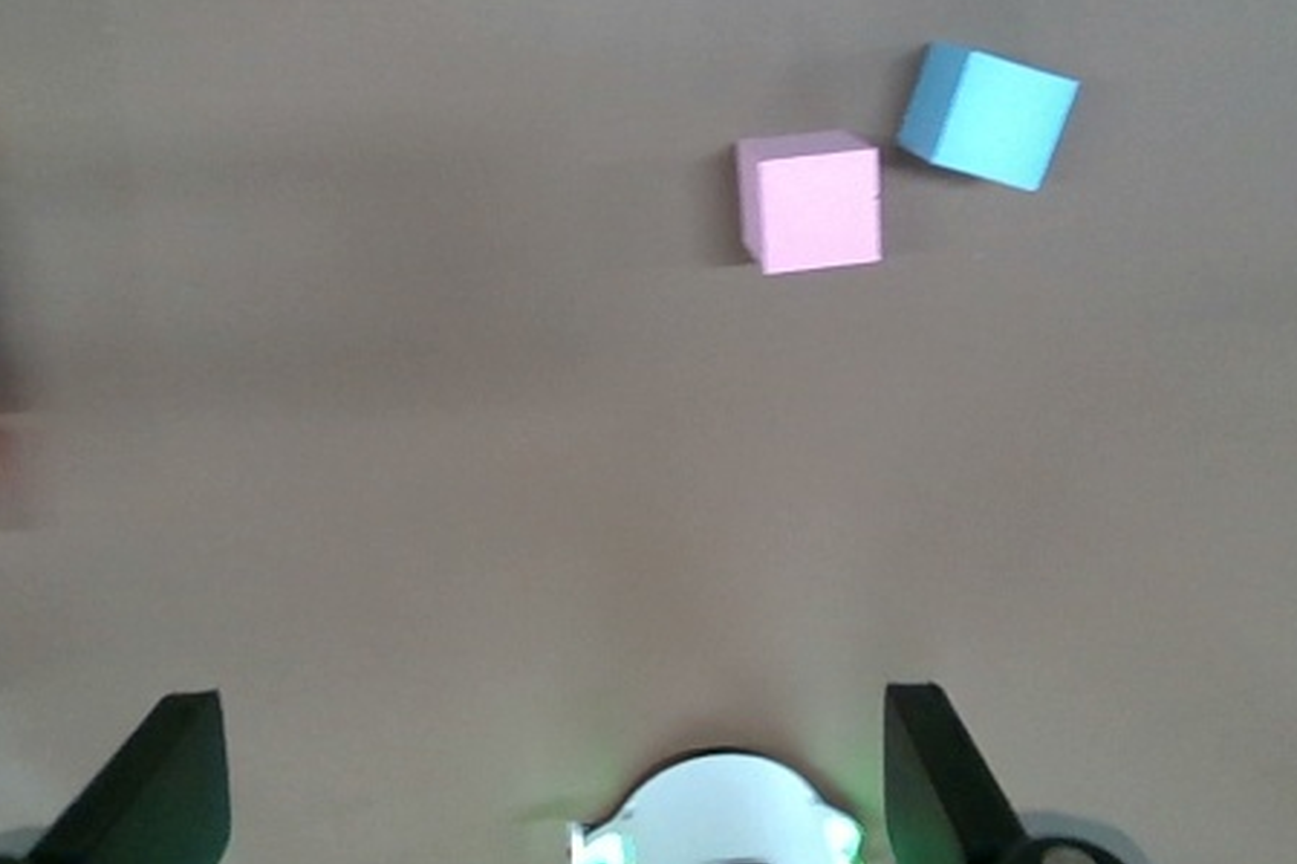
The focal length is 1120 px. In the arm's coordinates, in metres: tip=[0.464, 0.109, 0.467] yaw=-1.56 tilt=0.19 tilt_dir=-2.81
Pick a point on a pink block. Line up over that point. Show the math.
Pink block: at (807, 186)
Going straight down, the gripper lands at: (550, 162)
Gap right in the picture ~ 0.131 m
Gap up in the picture ~ -0.005 m
Picture right, in the arm's axes = (cos(yaw), sin(yaw)) = (cos(-1.56), sin(-1.56)) = (0.011, -1.000)
Picture up, in the arm's axes = (-sin(yaw), cos(yaw)) = (1.000, 0.011)
Move = gap right * picture right + gap up * picture up = 0.131 * (0.011, -1.000) + (-0.005) * (1.000, 0.011) = (-0.004, -0.131) m
New position = tip + move = (0.464, 0.109) + (-0.004, -0.131) = (0.460, -0.022) m
Distance to move = sqrt((-0.004)**2 + (-0.131)**2) = 0.131 m
Lined up to begin with (within 0.02 m)? 0.131 >= 0.02, so no
